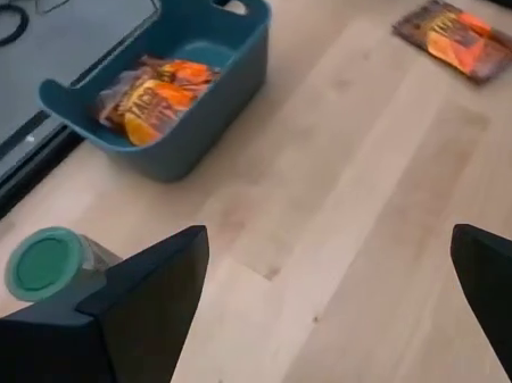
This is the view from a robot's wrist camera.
- how far from the blue bin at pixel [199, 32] are the gripper tips right now
Measure in meters. Format: JSON
- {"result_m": 0.389}
- how far from the green lid are the gripper tips right now
Measure in meters. Format: JSON
- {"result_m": 0.187}
